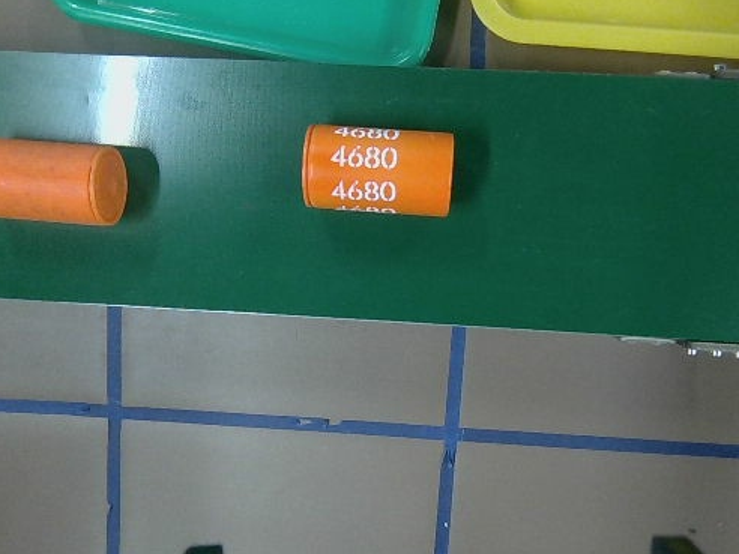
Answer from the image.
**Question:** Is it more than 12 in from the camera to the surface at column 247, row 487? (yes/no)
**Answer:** yes

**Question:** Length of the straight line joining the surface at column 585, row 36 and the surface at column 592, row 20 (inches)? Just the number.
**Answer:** 1.3

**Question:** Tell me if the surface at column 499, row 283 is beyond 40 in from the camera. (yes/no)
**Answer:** no

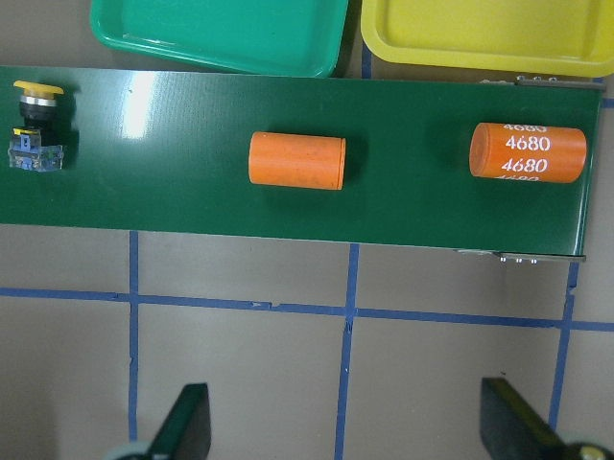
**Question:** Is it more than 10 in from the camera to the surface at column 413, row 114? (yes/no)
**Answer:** yes

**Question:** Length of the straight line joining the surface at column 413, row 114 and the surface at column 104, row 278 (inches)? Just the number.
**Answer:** 14.9

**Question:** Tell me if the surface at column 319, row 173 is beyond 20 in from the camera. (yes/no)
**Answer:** no

